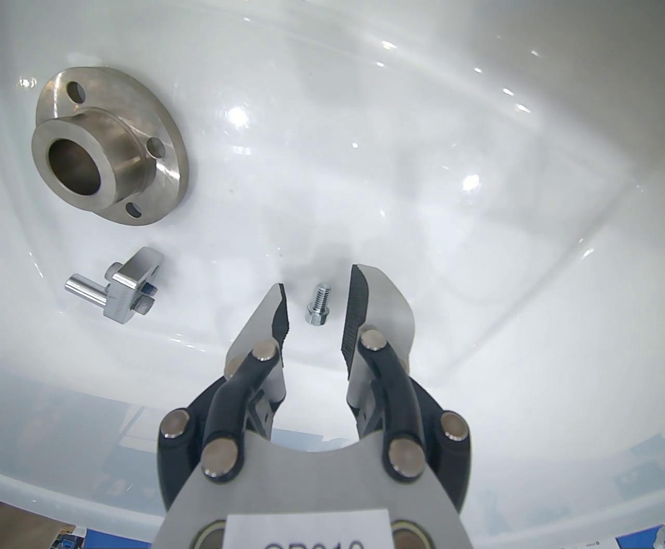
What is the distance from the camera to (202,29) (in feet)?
0.242

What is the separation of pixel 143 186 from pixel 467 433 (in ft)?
0.453

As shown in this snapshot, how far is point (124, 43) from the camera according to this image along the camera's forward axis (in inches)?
3.01

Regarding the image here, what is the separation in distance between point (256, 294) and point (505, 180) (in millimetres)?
137

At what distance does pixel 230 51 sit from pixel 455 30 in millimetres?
73

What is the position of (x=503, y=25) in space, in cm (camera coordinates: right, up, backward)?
(5.6, 7.9, -7.1)

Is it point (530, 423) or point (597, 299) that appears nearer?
point (597, 299)

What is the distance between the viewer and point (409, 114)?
89mm

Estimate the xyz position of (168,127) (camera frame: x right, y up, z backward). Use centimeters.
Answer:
(-5.8, 5.2, -8.7)

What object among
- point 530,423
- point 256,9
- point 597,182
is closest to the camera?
point 256,9

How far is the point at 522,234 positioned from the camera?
0.117 m

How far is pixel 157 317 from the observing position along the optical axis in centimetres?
16.2

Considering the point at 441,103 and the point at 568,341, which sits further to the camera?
the point at 568,341

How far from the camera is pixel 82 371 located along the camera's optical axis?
20.9 cm

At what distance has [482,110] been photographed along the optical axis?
0.086 meters

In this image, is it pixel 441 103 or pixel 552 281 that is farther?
pixel 552 281

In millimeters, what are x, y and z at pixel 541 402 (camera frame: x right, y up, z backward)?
(194, -119, -214)

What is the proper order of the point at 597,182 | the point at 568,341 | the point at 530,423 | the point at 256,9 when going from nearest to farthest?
the point at 256,9, the point at 597,182, the point at 568,341, the point at 530,423

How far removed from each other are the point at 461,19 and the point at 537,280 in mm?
128

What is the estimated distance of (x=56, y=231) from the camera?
12.2 cm

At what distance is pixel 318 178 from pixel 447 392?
7.83 inches

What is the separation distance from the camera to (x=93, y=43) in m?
0.076

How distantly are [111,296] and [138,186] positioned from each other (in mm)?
58
